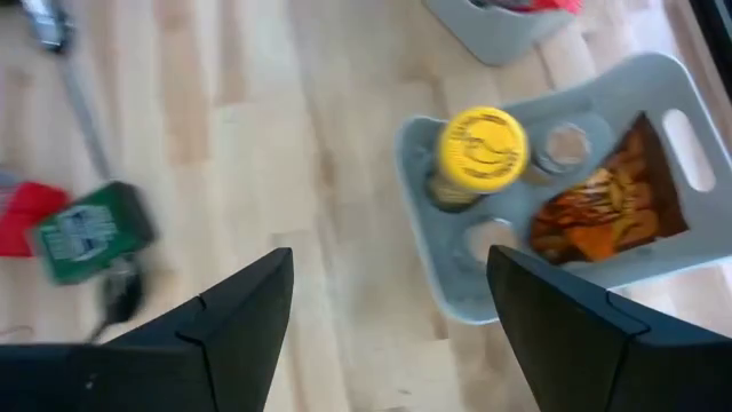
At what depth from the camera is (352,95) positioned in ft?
1.116

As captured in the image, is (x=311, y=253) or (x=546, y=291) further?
(x=311, y=253)

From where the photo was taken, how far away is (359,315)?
0.306 metres

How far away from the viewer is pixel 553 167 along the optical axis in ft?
0.855

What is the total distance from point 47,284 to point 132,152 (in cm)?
13.9

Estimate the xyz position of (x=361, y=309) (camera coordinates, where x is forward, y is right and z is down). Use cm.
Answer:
(30.7, -0.2, 8.7)

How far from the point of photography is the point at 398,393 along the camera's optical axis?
0.963 feet

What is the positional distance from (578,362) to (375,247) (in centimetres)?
24.7

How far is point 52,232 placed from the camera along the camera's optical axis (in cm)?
30.9

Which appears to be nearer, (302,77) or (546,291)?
(546,291)

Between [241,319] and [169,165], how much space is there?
1.048 ft

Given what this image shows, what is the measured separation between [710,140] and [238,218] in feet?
1.180

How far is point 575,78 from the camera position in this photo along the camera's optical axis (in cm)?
32.6

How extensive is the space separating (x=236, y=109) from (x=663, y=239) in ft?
1.096

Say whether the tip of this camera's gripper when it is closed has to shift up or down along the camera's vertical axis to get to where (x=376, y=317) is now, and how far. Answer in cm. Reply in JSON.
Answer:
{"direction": "down", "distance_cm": 7.5}

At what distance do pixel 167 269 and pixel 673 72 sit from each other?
0.422 m

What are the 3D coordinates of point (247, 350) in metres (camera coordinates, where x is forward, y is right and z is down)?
(0.073, -0.023, 0.029)

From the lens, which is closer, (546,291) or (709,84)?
(546,291)

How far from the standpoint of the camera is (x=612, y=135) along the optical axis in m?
0.303

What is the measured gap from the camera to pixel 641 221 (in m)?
0.207

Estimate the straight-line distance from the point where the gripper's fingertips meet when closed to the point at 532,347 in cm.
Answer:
4.0

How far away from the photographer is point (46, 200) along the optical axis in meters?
0.320

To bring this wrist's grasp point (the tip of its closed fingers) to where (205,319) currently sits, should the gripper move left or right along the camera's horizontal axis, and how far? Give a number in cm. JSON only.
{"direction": "left", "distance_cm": 3.8}

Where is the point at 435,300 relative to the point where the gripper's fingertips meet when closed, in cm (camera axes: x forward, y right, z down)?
(19.4, 4.7, 6.0)

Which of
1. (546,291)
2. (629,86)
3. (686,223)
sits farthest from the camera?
(629,86)

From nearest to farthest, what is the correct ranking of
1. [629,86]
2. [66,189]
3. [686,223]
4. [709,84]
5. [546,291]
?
[546,291]
[686,223]
[629,86]
[709,84]
[66,189]

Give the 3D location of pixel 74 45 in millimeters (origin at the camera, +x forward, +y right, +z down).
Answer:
(374, -293, -161)
